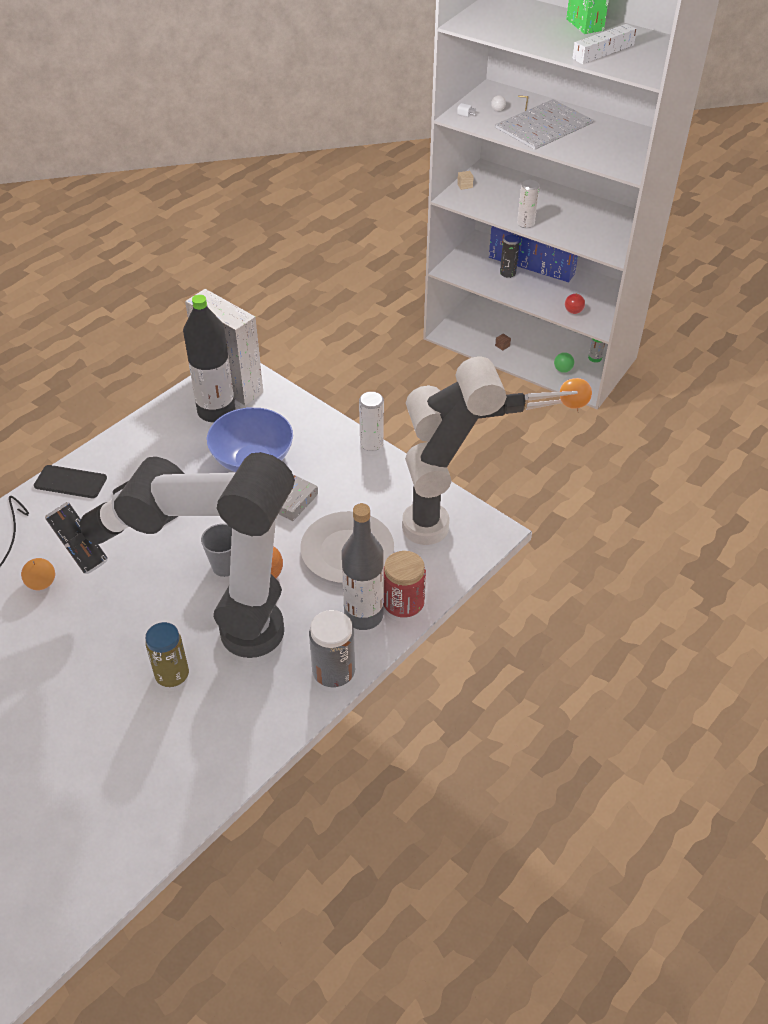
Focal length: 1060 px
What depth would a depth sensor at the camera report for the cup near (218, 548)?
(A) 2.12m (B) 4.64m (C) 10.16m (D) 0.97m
A
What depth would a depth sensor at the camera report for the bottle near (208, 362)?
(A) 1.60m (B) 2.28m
B
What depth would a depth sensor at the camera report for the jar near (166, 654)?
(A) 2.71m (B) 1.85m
B
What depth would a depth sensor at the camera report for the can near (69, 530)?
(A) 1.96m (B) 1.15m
A
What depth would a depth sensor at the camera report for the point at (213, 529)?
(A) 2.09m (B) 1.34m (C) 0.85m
A
